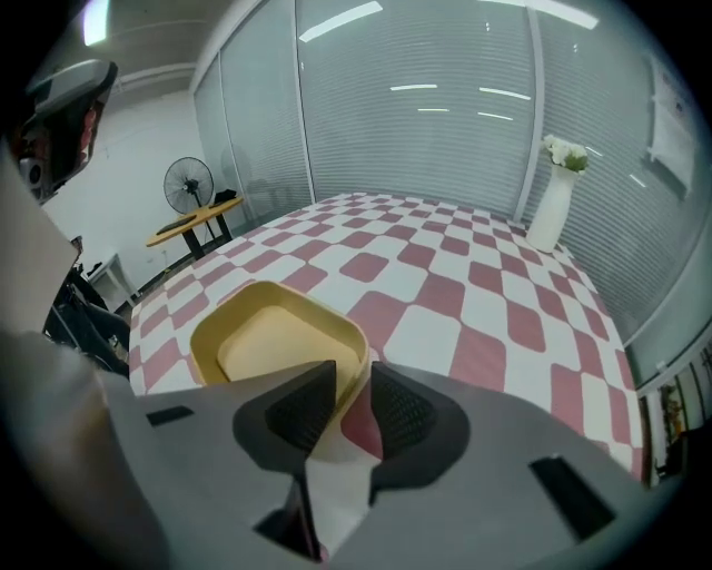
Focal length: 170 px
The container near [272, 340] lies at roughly 6in from the camera.
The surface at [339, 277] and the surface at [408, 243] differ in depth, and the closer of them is the surface at [339, 277].
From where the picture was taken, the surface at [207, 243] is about 83in away.
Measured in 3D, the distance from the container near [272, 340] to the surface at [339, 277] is 6in.
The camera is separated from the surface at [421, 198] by 26in.
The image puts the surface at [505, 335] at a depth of 7in.
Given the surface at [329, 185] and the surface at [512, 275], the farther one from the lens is the surface at [329, 185].
